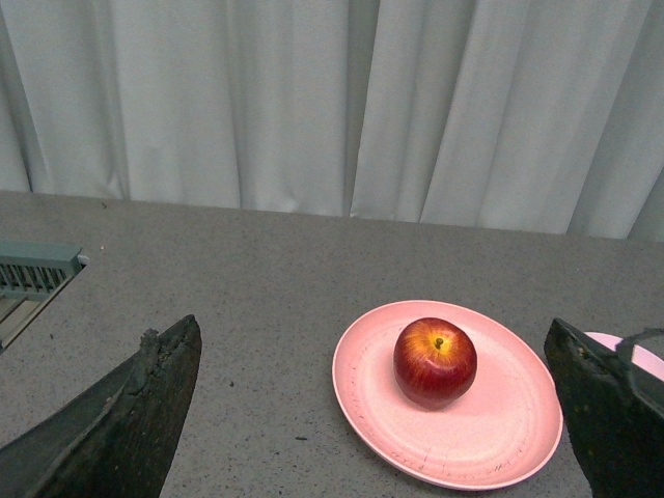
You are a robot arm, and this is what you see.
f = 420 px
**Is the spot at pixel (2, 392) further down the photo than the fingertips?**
Yes.

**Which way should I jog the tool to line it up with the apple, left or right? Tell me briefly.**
Right, as far as I can tell.

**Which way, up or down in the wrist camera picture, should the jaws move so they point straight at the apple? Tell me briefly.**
Looks like down.

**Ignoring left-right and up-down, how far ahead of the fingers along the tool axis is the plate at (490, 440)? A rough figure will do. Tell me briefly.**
7 in ahead.

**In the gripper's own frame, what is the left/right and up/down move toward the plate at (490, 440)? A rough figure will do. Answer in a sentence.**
The gripper should go 5 in right and 11 in down.

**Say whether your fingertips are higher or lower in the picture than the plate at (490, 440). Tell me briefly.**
The fingertips are higher in the picture.

